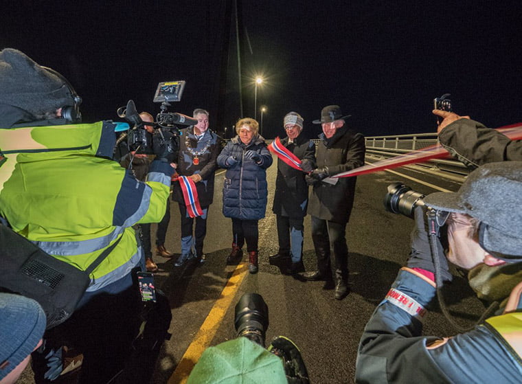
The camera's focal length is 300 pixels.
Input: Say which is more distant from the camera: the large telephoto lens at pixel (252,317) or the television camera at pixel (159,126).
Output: The television camera
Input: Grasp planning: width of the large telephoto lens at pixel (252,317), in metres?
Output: 0.104 metres
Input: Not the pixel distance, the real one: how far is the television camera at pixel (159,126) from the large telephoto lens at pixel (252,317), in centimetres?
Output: 103.8 centimetres
